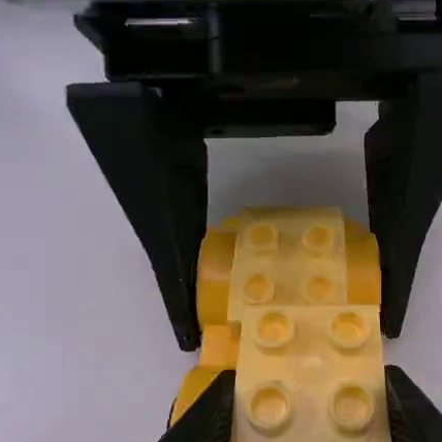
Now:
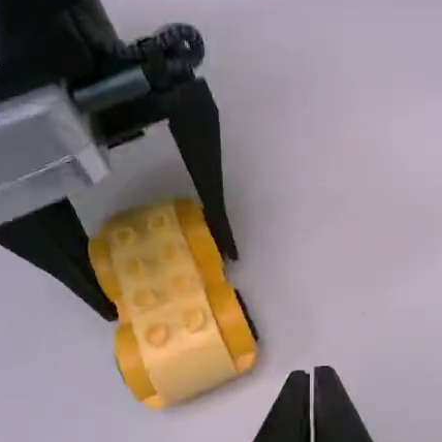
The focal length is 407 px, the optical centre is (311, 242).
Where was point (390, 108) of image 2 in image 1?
out of view
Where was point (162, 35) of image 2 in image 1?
moved
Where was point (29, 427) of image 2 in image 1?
[127, 441]
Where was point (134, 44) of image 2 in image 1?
moved
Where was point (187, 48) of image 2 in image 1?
moved
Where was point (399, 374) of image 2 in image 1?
out of view
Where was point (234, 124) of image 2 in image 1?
out of view
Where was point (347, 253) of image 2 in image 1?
out of view
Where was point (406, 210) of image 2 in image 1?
out of view
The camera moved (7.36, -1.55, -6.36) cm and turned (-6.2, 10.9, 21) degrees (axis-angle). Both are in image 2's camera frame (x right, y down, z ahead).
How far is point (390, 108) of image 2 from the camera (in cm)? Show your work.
Same point in image 1: out of view, so can't triangulate
Depth by eye ~ 26.8 cm
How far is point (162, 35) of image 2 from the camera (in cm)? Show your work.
Same point in image 1: it moved, so can't triangulate
Depth by eye ~ 15.1 cm
